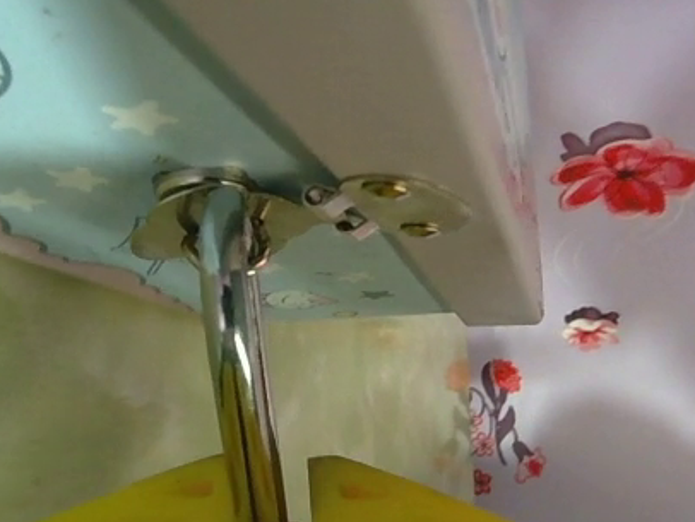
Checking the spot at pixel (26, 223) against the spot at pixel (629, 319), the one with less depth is the spot at pixel (26, 223).
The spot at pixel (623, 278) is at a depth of 60.4 centimetres.
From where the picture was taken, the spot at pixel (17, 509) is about 10.1 centimetres away.
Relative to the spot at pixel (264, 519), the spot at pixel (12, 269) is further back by 3.4 centimetres.
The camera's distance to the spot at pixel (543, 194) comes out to 63.5 centimetres.
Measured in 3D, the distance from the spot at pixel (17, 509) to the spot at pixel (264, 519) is 5.6 centimetres.
